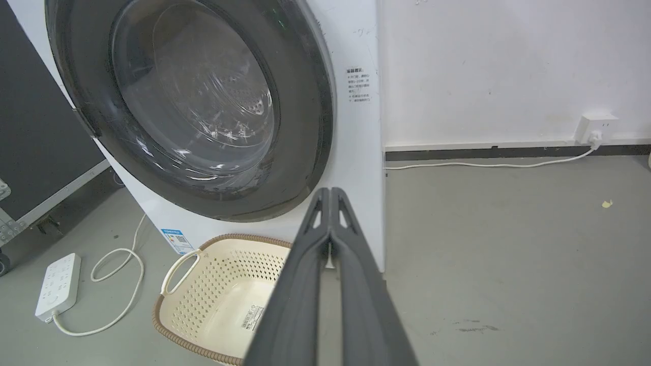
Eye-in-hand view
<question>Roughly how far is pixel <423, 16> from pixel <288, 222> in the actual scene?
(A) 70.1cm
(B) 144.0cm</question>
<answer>A</answer>
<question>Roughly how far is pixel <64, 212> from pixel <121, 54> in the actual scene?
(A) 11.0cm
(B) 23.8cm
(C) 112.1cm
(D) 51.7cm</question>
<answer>C</answer>
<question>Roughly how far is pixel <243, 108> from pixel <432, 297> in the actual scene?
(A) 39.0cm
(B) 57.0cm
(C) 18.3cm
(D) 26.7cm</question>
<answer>B</answer>
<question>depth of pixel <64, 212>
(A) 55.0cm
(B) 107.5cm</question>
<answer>B</answer>
